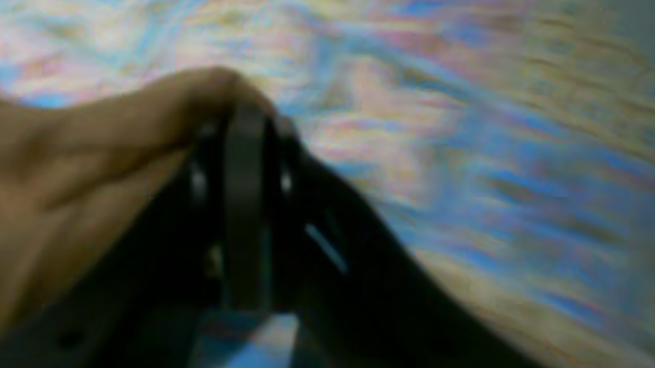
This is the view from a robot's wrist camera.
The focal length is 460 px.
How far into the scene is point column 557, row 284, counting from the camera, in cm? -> Close to 22.8 centimetres.
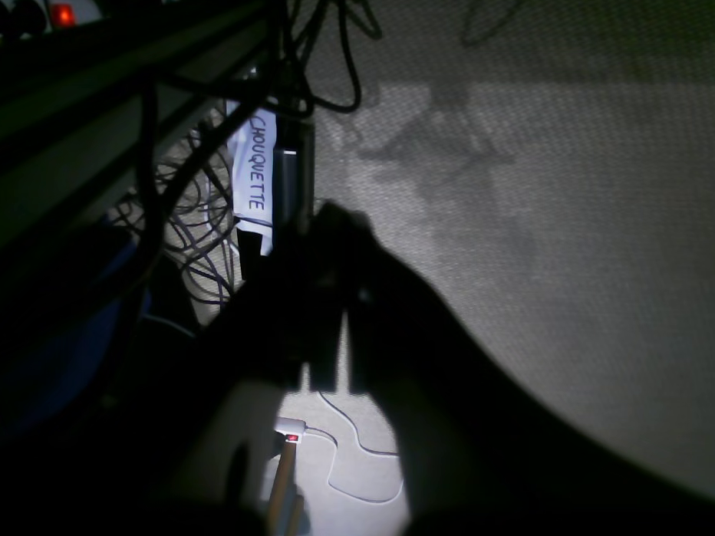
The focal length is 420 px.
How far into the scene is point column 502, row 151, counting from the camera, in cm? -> Close to 38.3 centimetres.
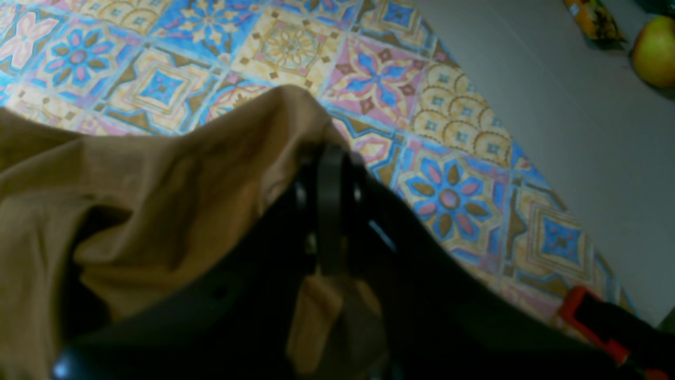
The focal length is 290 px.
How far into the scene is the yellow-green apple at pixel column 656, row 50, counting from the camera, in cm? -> Close to 28.1 centimetres.
